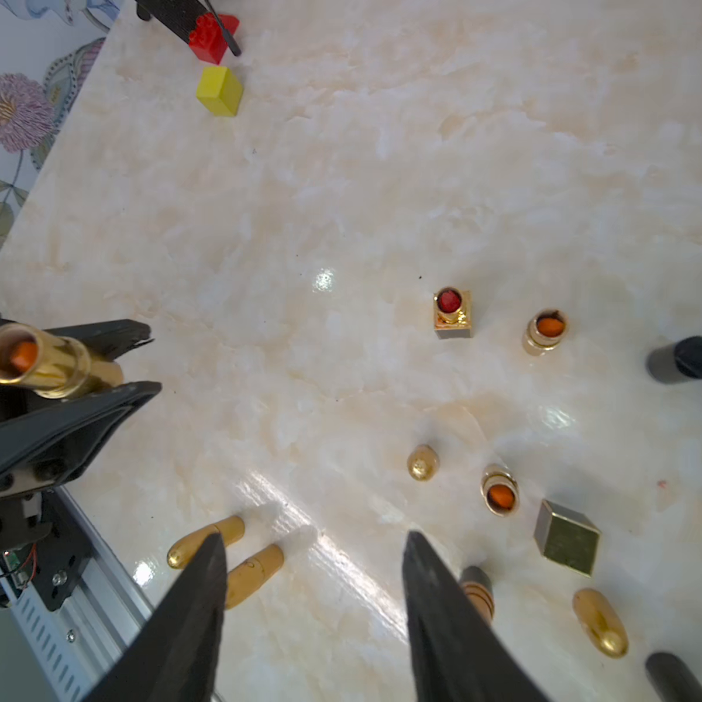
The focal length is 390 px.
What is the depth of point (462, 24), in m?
0.313
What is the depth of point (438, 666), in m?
0.073
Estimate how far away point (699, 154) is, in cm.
23.8
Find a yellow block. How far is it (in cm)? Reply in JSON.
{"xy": [218, 89], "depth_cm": 36.8}
